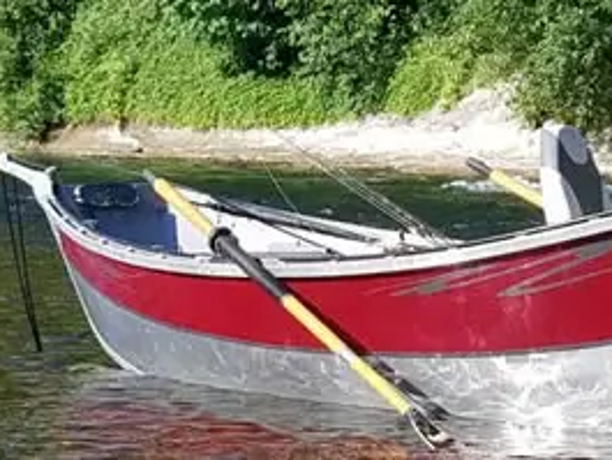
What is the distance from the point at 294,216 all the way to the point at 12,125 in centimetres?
3564

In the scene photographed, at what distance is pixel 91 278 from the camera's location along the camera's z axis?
700 inches

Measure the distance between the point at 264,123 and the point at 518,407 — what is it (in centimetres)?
3509

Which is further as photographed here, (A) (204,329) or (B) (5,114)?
(B) (5,114)

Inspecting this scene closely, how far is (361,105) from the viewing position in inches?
1855

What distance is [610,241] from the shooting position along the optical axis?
12.6 meters

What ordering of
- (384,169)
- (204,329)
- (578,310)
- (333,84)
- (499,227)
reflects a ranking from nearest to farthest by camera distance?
(578,310) < (204,329) < (499,227) < (384,169) < (333,84)

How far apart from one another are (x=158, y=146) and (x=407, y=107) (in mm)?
7123

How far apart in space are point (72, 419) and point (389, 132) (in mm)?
30177

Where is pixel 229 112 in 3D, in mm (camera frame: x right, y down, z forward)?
(-1958, -3033, 49488)

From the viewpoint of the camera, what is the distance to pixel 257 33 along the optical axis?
50.8 m

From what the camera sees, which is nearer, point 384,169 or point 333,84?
point 384,169

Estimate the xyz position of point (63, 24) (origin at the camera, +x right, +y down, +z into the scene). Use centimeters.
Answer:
(-702, -596, 5591)

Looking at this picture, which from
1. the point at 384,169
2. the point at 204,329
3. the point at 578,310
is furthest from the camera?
the point at 384,169

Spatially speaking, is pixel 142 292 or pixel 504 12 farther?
pixel 504 12

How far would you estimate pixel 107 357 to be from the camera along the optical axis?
18.4 m

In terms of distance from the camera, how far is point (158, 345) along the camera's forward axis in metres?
16.7

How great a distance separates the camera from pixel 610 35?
3898cm

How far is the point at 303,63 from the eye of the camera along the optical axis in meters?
48.4

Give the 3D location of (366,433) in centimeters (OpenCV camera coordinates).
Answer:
(44, 148, 1399)

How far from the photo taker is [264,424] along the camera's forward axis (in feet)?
47.3

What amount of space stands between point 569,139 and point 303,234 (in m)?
4.38

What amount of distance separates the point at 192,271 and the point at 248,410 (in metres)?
1.25
